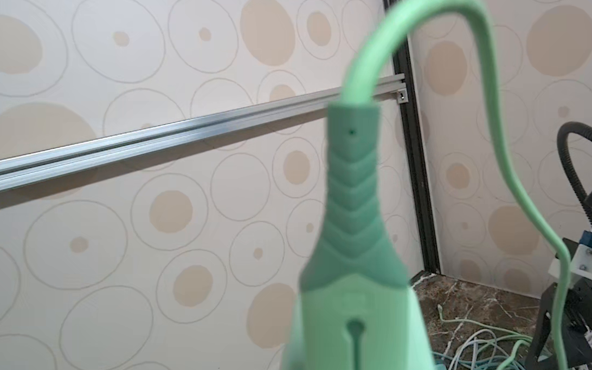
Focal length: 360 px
How far does the camera sit from the spot at [64, 165]?
[A] 22.7 cm [B] 46.1 cm
Answer: [B] 46.1 cm
Work out how far the spot at [573, 229] is from the camera's viewpoint.
[A] 60.6 cm [B] 86.5 cm [C] 42.4 cm [D] 29.7 cm
Answer: [A] 60.6 cm
depth check: the spot at [16, 153] beyond the spot at [139, 357]?
[A] No [B] Yes
Answer: [A] No
between the spot at [206, 106] and the spot at [410, 228] which is further from camera
[A] the spot at [206, 106] [B] the spot at [410, 228]
Answer: [B] the spot at [410, 228]
Estimate the true distance between the spot at [139, 357] and the spot at [64, 165].
[A] 50.0 cm [B] 26.3 cm
Answer: [B] 26.3 cm
At what distance from the camera does the spot at [446, 338] appear?
[A] 37.6 cm [B] 60.4 cm
Answer: [B] 60.4 cm
